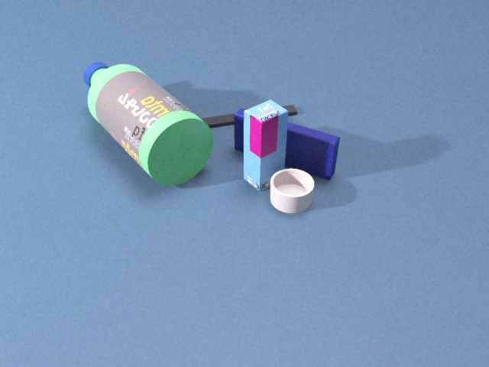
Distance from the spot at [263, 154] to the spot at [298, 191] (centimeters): 4.9 centimeters
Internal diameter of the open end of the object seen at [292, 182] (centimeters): 3.3 centimeters
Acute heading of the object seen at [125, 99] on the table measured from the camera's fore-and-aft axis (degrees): 37 deg
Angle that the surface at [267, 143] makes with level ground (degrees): 90 deg
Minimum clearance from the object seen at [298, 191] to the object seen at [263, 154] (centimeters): 0.6 centimeters
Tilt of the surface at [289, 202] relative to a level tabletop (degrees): 88 deg
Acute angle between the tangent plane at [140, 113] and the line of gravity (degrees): 60 deg
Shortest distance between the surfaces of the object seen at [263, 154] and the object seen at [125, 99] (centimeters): 3.1 centimeters
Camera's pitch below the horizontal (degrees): 41 deg
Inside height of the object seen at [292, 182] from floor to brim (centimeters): 1.5 centimeters
